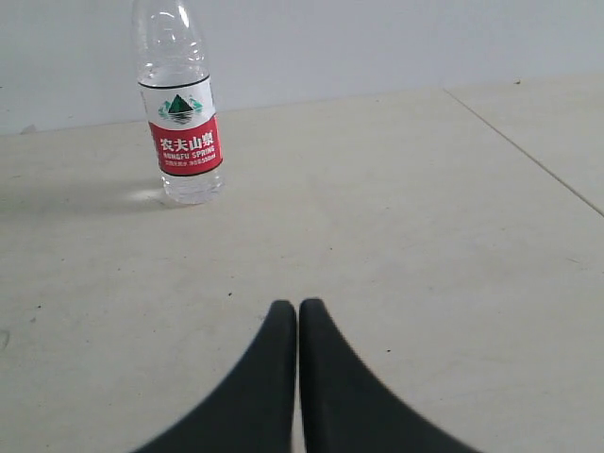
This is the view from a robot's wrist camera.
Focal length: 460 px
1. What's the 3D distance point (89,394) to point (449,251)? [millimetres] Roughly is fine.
approximately 286 mm
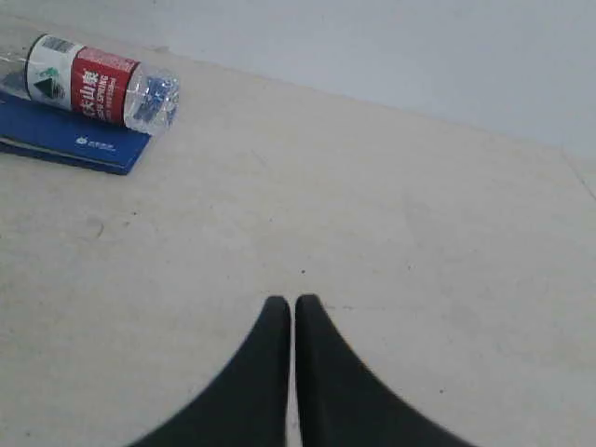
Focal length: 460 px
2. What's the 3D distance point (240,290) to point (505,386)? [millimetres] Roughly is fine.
approximately 191 mm
